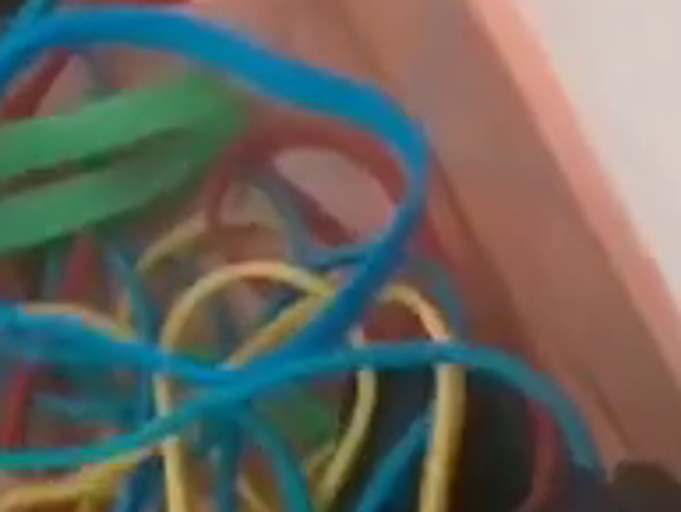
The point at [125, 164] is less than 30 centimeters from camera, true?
yes
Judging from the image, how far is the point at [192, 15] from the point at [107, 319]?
4.1 centimeters
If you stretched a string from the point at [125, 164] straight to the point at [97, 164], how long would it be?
0.4 centimeters
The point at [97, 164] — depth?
15.4 centimeters
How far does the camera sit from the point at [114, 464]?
14.4 centimeters
